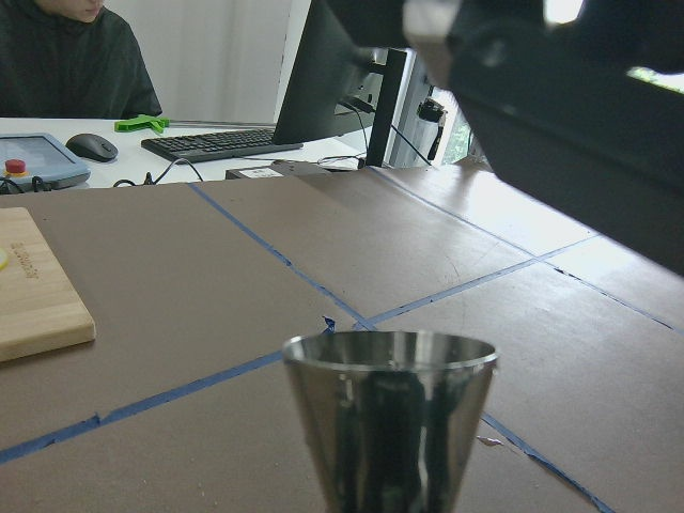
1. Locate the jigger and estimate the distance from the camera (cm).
column 390, row 418, 18.1 cm
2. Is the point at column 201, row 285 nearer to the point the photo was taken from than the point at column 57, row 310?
no
